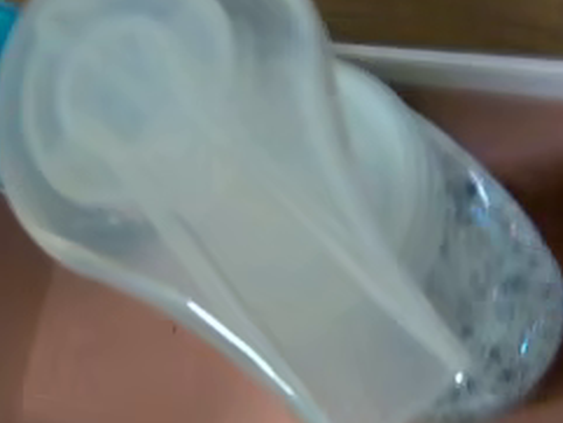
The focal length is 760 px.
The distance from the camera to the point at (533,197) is 220 millimetres.
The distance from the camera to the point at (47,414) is 256 millimetres.
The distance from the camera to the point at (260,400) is 233 millimetres.
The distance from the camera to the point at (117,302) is 257 millimetres.
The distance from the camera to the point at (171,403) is 242 millimetres.
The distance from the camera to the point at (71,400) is 254 millimetres.
